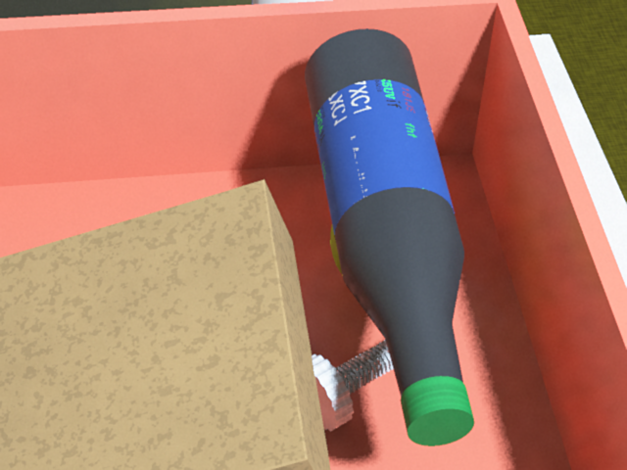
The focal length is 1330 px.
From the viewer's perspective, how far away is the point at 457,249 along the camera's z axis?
631mm

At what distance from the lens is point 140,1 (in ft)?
3.518

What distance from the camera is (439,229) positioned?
0.625 metres

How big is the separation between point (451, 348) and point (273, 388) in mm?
98

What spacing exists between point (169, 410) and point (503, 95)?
1.007ft

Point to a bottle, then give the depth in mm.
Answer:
(393,219), 623 mm

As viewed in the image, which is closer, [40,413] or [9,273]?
[40,413]

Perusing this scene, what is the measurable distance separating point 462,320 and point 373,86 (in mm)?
149

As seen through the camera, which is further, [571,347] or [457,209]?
[457,209]

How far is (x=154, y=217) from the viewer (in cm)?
61.7

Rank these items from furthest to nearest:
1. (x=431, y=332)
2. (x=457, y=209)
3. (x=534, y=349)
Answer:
1. (x=457, y=209)
2. (x=534, y=349)
3. (x=431, y=332)

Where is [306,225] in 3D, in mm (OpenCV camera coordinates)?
(-4, -6, 791)

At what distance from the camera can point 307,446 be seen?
52.3 centimetres

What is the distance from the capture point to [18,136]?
77.8 centimetres

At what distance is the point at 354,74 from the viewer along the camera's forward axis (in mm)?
688

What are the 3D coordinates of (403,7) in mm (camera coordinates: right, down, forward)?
(50, -128, 747)

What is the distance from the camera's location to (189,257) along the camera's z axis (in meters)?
0.596

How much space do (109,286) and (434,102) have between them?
0.281m
